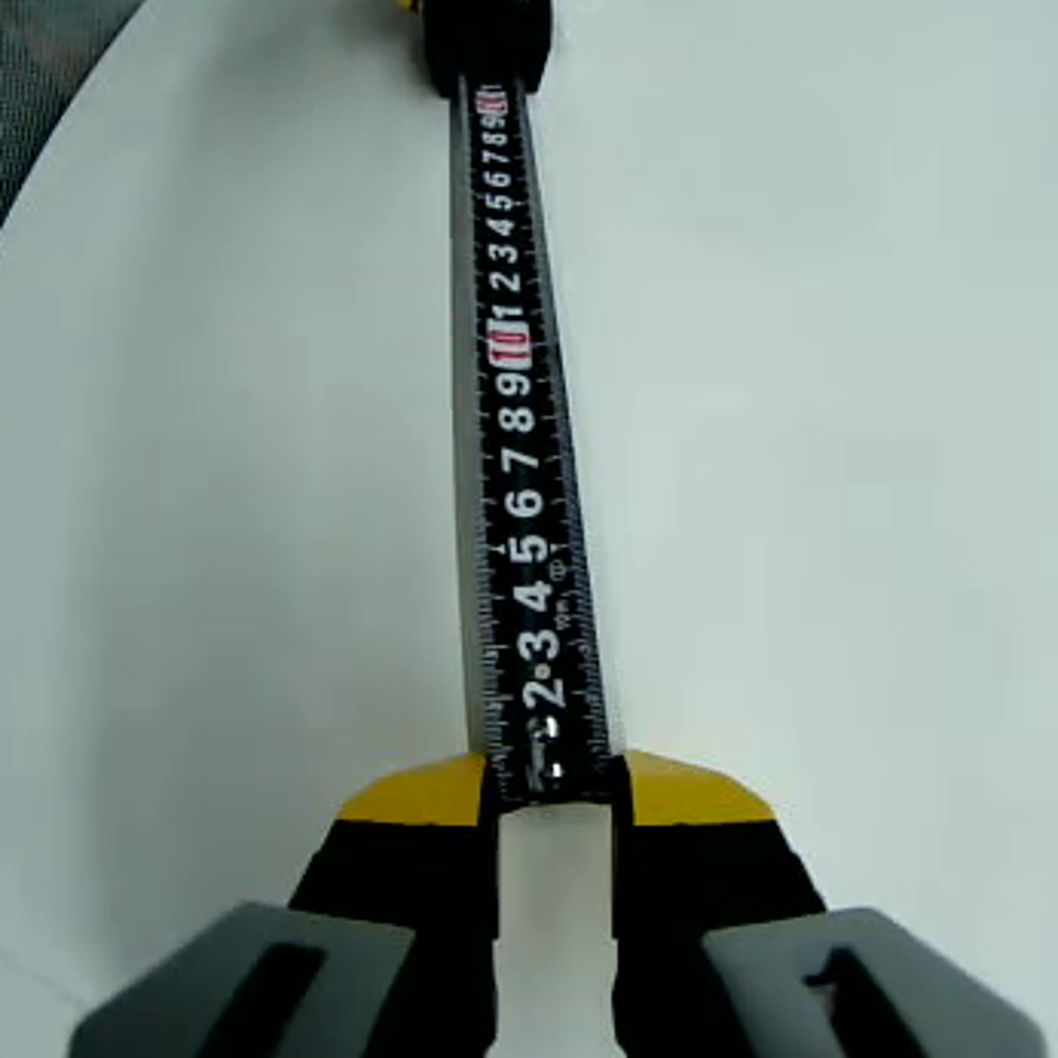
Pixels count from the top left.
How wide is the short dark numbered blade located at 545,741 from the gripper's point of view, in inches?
approximately 0.9 inches
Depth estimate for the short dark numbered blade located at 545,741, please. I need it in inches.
approximately 4.5 inches
